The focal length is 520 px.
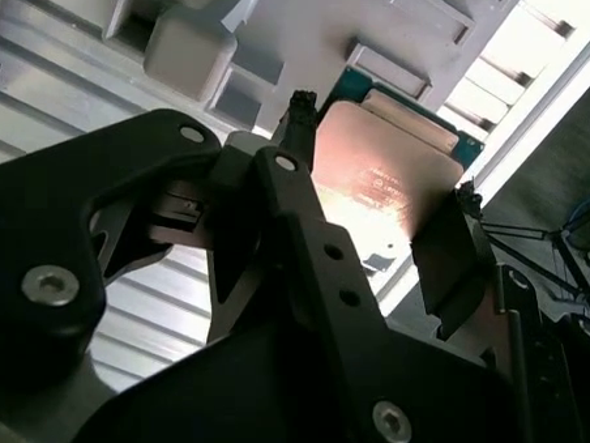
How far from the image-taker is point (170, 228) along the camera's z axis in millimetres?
106

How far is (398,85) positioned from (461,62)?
0.146ft

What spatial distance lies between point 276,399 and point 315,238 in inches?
1.10

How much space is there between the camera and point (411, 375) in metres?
0.070

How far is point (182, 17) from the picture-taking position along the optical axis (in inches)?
7.79

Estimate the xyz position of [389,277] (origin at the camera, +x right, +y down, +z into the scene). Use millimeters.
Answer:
(83, 49, 449)

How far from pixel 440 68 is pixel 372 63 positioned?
4.7 centimetres

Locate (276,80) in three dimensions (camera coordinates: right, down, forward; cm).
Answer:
(-1.1, -8.7, 31.9)

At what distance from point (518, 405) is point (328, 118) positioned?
8.3cm

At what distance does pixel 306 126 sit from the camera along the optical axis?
0.435 feet

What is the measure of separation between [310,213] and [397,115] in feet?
0.170

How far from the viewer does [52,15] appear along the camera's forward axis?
346 mm

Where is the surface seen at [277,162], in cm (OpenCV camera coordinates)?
(-0.3, -1.2, 10.8)

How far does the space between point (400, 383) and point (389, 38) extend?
0.297 metres

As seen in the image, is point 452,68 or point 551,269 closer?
point 452,68

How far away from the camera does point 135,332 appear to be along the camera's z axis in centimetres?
51.1

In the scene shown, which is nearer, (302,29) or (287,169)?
(287,169)

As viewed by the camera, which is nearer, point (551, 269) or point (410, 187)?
point (410, 187)

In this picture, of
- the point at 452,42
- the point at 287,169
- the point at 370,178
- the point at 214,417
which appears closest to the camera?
the point at 214,417

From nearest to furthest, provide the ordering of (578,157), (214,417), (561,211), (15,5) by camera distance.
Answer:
1. (214,417)
2. (15,5)
3. (578,157)
4. (561,211)

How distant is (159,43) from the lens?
20.2 centimetres

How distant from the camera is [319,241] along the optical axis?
0.283 feet

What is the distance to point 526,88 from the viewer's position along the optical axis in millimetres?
345
